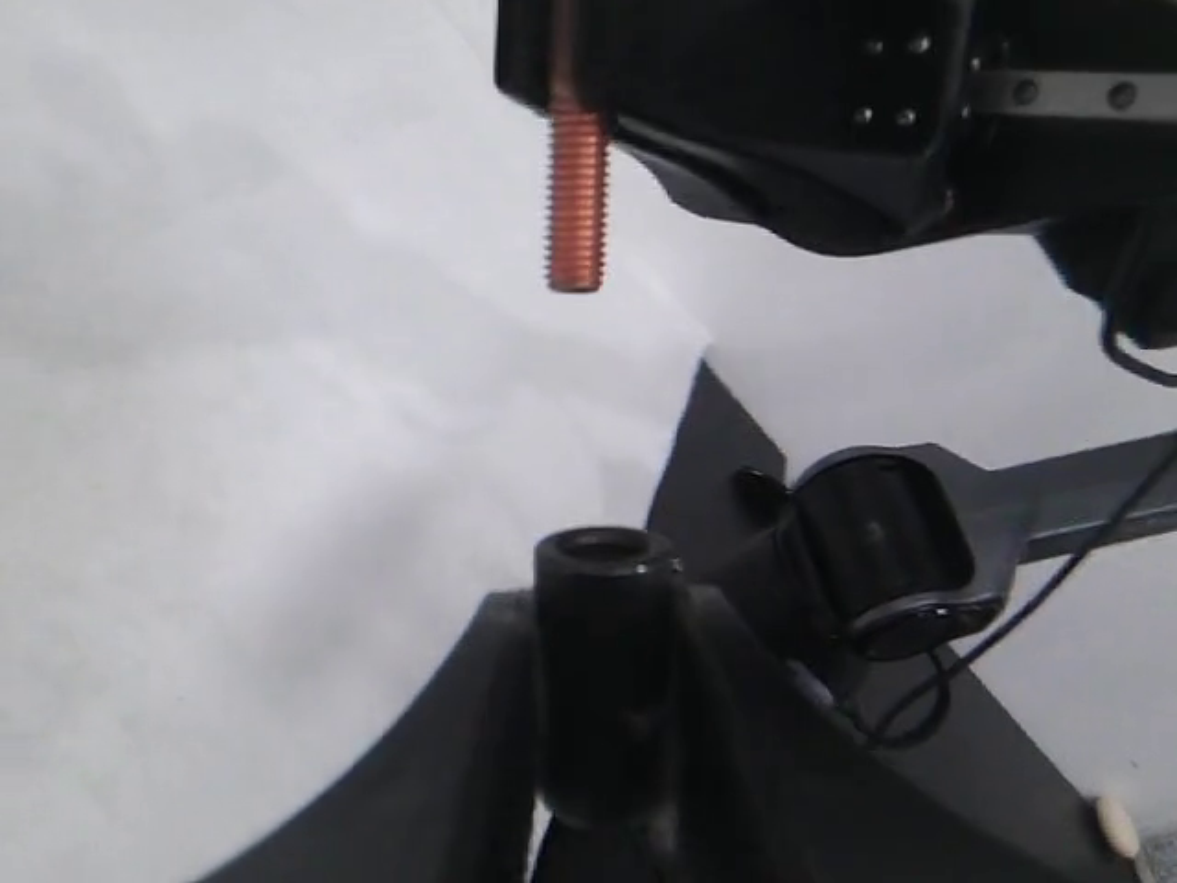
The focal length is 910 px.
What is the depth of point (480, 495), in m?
0.461
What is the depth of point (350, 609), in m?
0.363
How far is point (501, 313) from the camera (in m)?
0.571
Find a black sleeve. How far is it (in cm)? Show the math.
Pixel: (605, 628)
Edge pixels: (608, 527), (608, 823)
Size in the image = 823 − 527 = 296 px
Actual size ≈ 3.5 cm
Distance = focal length × actual size / size in the image = 910 × 3.5 / 296 = 10.8 cm
